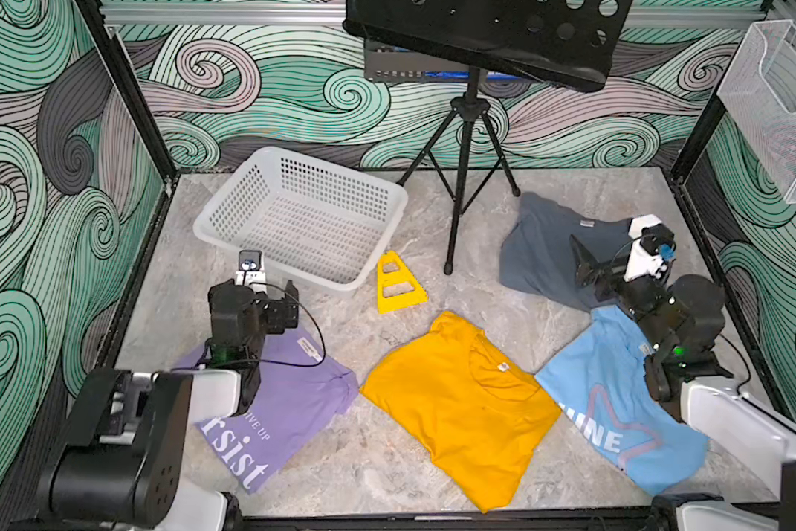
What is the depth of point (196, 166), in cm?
126.6
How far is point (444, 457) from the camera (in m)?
0.821
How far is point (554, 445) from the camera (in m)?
0.852
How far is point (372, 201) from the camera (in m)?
1.105
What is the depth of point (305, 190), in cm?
116.0
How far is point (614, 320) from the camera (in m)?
0.969
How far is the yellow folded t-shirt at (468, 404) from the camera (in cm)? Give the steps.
True span ≈ 27.5 cm
Edge pixels: (407, 342), (530, 466)
Span in pixels = √((530 - 407)² + (466 - 342)²) = 175 px
Focal length ≈ 540 px
Distance = focal length × true span / span in pixels = 540 × 27.5 / 175 = 84.9 cm
